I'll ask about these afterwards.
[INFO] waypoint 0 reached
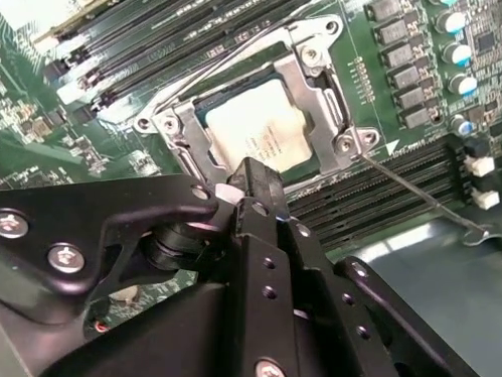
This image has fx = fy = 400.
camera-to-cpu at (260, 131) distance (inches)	7
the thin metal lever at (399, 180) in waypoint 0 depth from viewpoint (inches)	8
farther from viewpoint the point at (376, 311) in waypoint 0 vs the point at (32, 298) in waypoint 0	point at (376, 311) in waypoint 0
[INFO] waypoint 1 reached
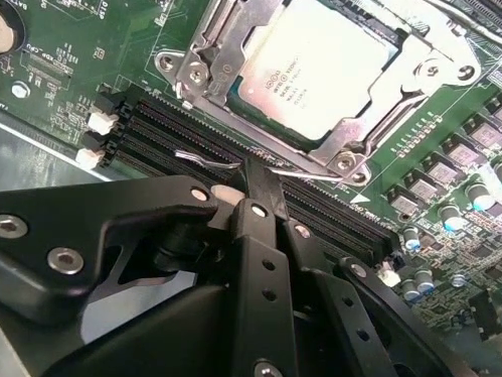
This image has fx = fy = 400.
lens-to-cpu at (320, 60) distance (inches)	6
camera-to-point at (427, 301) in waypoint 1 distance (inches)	9
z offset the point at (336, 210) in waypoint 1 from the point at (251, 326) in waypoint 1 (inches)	5
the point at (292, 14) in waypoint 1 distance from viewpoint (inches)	5
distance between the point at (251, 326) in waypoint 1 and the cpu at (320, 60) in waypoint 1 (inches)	4
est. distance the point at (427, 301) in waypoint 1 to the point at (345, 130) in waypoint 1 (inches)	5
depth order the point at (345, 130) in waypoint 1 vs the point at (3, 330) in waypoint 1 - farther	point at (345, 130) in waypoint 1
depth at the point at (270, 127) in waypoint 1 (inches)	7
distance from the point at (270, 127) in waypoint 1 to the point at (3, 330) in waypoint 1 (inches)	5
